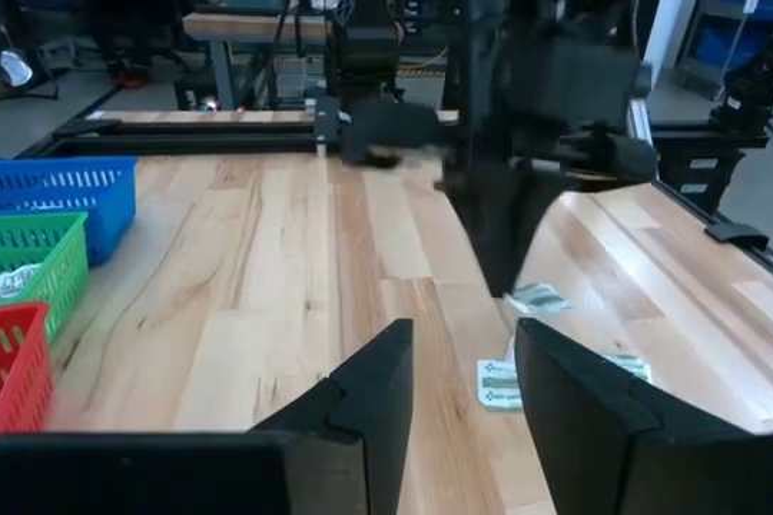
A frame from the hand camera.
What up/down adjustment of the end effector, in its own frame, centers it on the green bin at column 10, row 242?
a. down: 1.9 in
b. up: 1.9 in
a

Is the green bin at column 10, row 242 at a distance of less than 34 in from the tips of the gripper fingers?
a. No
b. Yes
b

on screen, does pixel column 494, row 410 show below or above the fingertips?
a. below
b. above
a

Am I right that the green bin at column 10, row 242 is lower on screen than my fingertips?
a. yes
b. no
b

